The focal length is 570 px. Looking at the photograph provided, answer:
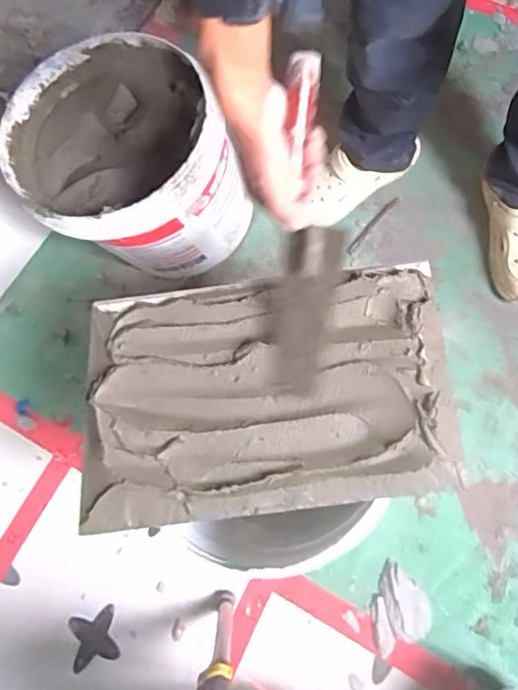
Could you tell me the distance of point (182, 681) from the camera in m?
1.001

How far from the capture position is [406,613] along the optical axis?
3.115 ft

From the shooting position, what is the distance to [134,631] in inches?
40.11

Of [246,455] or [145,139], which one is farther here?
[145,139]

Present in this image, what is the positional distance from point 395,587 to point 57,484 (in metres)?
0.573

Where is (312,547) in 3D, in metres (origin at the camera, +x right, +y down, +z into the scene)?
(0.061, 0.194, 0.646)

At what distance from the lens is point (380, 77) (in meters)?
0.670

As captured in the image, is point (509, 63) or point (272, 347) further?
point (509, 63)

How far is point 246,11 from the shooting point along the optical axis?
383 millimetres

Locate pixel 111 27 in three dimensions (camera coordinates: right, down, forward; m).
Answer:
(-0.352, -0.754, 1.254)

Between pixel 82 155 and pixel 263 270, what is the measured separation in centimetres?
37.3

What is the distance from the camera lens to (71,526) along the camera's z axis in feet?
3.516

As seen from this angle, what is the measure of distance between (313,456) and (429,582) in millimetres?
462

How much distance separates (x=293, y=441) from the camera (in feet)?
2.051

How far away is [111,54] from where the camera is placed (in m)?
0.875

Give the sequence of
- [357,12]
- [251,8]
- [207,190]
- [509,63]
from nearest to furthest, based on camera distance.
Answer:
1. [251,8]
2. [357,12]
3. [207,190]
4. [509,63]

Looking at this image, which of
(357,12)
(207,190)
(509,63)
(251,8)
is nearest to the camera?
(251,8)

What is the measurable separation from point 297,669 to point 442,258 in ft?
2.213

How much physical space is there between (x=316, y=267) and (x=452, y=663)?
26.64 inches

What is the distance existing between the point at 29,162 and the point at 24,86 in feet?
0.380

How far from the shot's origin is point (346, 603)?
0.977 meters

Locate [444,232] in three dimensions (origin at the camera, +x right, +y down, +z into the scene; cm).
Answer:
(34.7, -21.3, 99.9)

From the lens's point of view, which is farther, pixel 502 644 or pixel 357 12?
pixel 502 644
